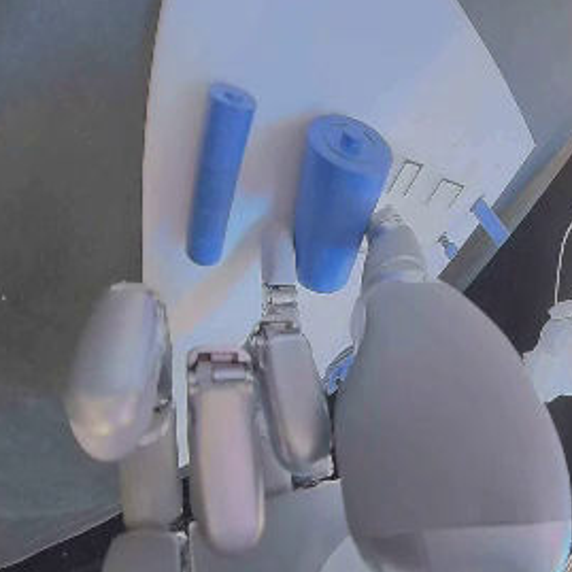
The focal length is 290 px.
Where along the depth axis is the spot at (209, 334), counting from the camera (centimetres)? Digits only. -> 16.4
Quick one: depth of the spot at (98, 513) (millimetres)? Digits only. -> 266
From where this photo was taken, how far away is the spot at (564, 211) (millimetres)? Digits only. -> 465
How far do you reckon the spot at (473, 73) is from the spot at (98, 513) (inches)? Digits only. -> 18.8
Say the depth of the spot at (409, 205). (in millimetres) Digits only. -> 156
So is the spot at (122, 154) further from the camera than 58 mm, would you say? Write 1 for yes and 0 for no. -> 1
